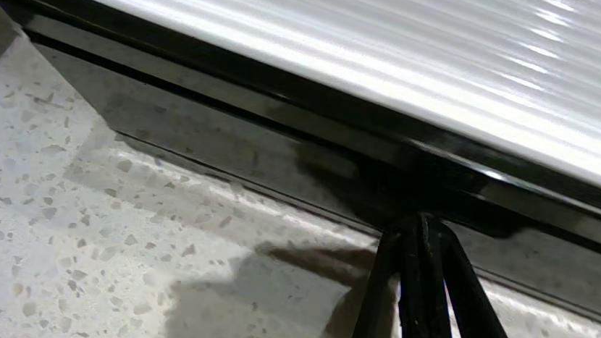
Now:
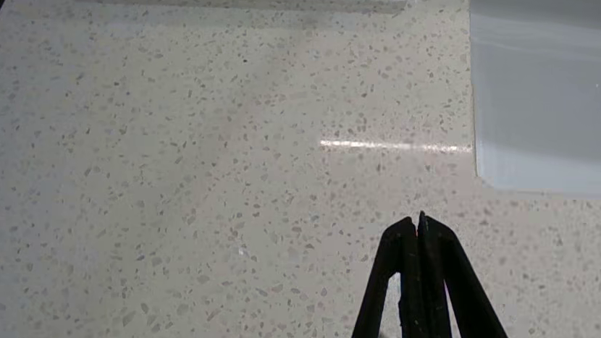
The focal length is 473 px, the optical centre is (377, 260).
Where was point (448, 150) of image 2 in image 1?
out of view
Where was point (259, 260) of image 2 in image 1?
out of view
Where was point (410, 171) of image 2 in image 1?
out of view
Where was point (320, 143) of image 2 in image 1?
out of view
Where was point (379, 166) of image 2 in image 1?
out of view
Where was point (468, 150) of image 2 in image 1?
out of view
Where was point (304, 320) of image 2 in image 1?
out of view
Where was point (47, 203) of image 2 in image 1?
out of view
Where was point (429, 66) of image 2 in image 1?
out of view
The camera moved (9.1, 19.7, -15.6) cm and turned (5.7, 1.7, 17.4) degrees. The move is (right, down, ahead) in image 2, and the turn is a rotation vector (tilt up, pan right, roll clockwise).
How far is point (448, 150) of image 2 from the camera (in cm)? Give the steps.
In image 1: out of view, so can't triangulate
Depth by eye ≈ 27.1 cm
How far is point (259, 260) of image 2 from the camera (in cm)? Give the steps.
In image 1: out of view, so can't triangulate
Depth by eye ≈ 24.5 cm
